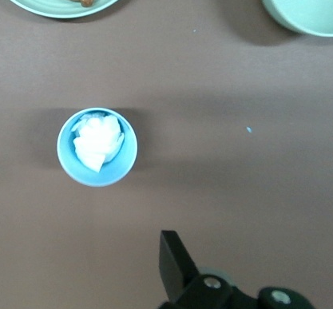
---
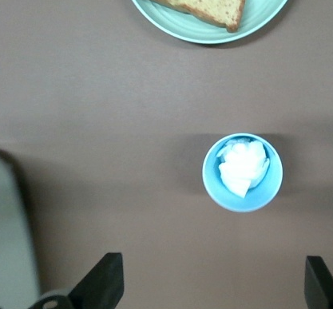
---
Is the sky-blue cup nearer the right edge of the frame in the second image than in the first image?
yes
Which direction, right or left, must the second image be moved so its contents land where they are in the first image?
left
